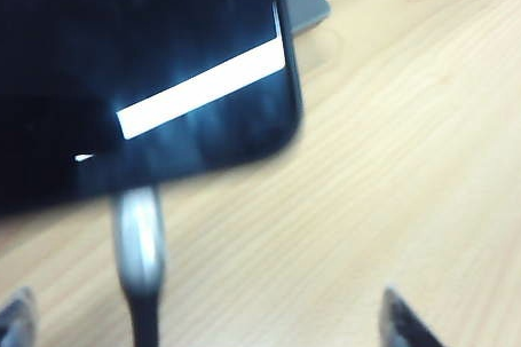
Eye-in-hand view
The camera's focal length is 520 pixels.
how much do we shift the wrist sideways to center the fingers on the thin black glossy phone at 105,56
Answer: That's 18 millimetres left.
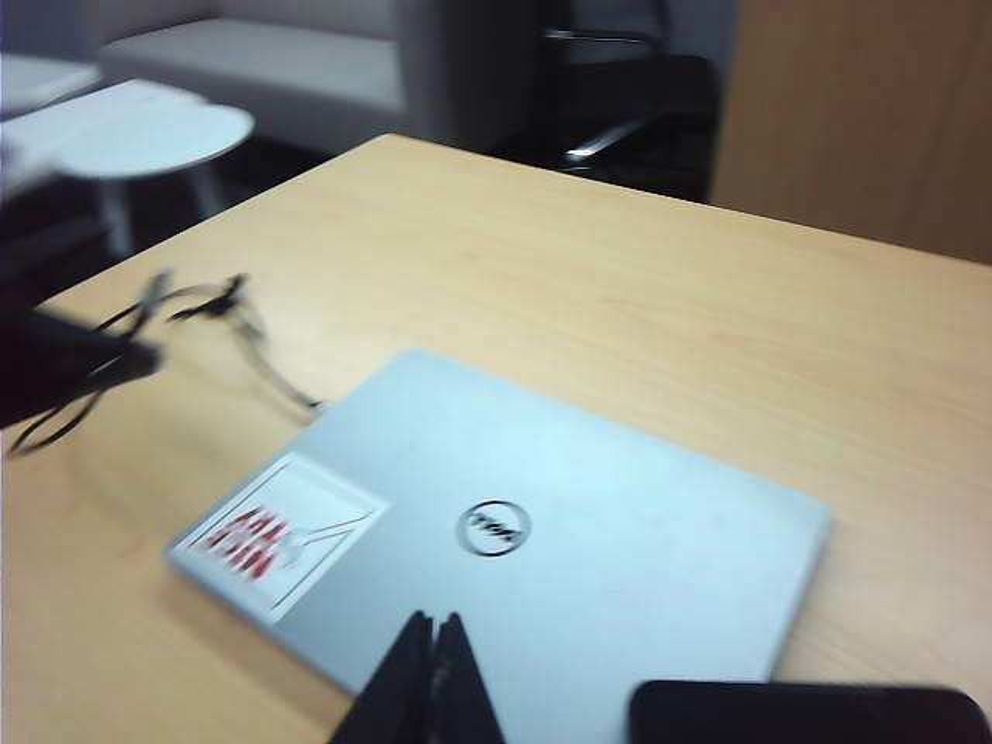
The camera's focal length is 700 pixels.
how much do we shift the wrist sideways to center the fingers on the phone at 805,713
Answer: That's 140 millimetres right.
